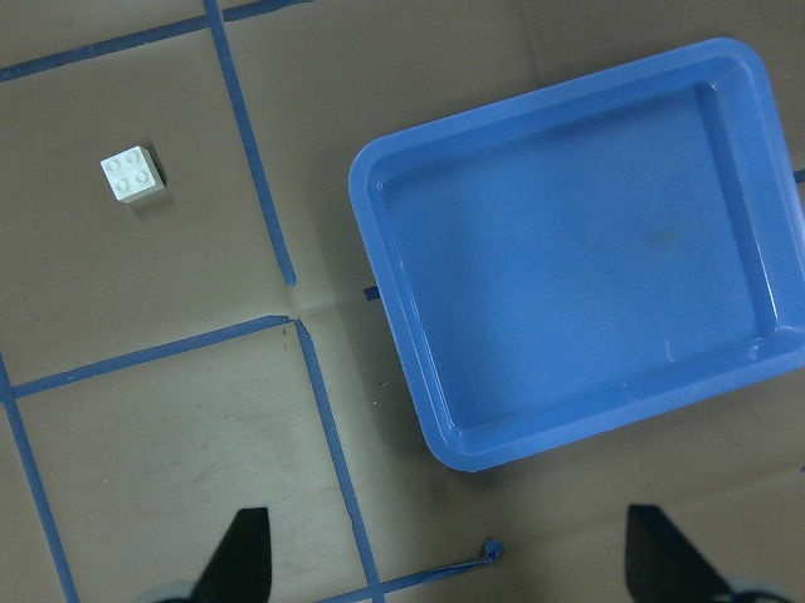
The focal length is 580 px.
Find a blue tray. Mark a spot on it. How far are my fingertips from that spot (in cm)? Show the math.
Where the fingertips would meet: pixel (450, 512), depth ≈ 16.0 cm
Blue tray: pixel (585, 245), depth ≈ 47.6 cm
Forward = object depth - fingertip depth = 47.6 - 16.0 = 31.6 cm
Right of the fingertips ≈ 13.3 cm
Down from the fingertips ≈ -10.3 cm
Distance = √(forward² + right² + down²) = √(31.6² + 13.3² + (-10.3)²) = 35.8 cm
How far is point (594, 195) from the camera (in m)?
0.474
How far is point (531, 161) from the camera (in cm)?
47.1
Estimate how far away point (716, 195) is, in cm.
47.8
